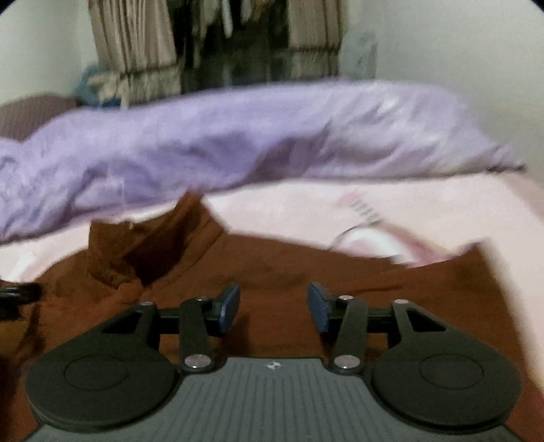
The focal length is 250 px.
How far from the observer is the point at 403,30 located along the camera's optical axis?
1.27m

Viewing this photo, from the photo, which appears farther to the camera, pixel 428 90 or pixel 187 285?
pixel 428 90

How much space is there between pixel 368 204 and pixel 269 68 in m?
3.21

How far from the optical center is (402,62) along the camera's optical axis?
57.39 inches

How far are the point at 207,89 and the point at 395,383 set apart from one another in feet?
11.46

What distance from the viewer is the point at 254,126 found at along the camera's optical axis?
42.2 cm

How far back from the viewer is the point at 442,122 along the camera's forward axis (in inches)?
19.91

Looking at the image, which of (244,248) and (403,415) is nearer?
(403,415)

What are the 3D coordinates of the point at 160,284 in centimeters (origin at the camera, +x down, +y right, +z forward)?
(5.4, -10.8, 22.4)

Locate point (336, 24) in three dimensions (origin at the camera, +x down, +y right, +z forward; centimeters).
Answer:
(-196.2, 60.8, 181.8)

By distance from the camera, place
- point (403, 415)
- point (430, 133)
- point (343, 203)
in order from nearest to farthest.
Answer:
point (403, 415), point (343, 203), point (430, 133)

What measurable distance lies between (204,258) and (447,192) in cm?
38.3

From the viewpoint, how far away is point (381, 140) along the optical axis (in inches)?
15.67

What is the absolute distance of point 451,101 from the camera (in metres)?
0.59

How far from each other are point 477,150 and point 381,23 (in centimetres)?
196.1

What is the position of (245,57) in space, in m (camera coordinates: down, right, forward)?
(-2.172, -0.357, 2.704)

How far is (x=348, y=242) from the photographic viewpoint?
0.28m

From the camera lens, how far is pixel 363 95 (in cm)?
56.1

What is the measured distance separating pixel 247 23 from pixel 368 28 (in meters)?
1.43

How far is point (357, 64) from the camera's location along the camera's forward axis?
1.87 meters

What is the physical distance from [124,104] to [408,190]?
7.761 ft

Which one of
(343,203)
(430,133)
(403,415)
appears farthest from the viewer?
(430,133)
